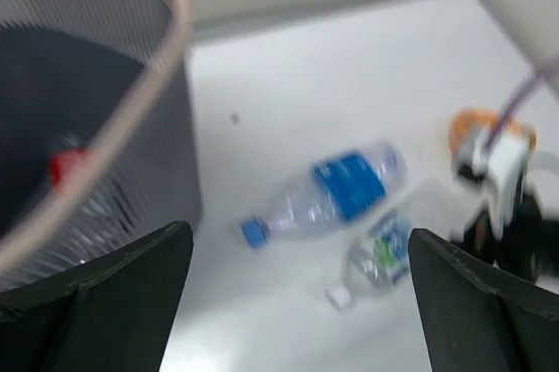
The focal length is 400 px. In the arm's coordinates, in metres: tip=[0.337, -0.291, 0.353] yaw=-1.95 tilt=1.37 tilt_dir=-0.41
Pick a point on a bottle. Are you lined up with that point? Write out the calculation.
Bottle: pixel (322, 199)
Where the gripper would land if lowered straight down: (261, 343)
Offset right in the image ≈ 0.059 m
Offset up in the image ≈ 0.162 m
Image right, in the arm's axes = (cos(yaw), sin(yaw)) = (cos(-1.95), sin(-1.95)) = (-0.370, -0.929)
Image up, in the arm's axes = (-sin(yaw), cos(yaw)) = (0.929, -0.370)
Move = offset right · image right + offset up · image up = 0.059 · (-0.370, -0.929) + 0.162 · (0.929, -0.370) = (0.129, -0.115) m
Target = tip + move = (0.337, -0.291) + (0.129, -0.115) = (0.466, -0.406) m
Distance to move = √(0.129² + (-0.115)²) = 0.173 m
Lined up (within 0.02 m)? 0.173 ≥ 0.02, so no
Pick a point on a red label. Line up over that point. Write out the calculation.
Red label: pixel (69, 160)
Where the gripper would land if lowered straight down: (261, 343)
Offset right in the image ≈ -0.228 m
Offset up in the image ≈ 0.176 m
Image right, in the arm's axes = (cos(yaw), sin(yaw)) = (cos(-1.95), sin(-1.95)) = (-0.370, -0.929)
Image up, in the arm's axes = (-sin(yaw), cos(yaw)) = (0.929, -0.370)
Move = offset right · image right + offset up · image up = -0.228 · (-0.370, -0.929) + 0.176 · (0.929, -0.370) = (0.248, 0.147) m
Target = tip + move = (0.337, -0.291) + (0.248, 0.147) = (0.585, -0.144) m
Distance to move = √(0.248² + 0.147²) = 0.288 m
Lined up before moving (within 0.02 m)? 0.288 ≥ 0.02, so no
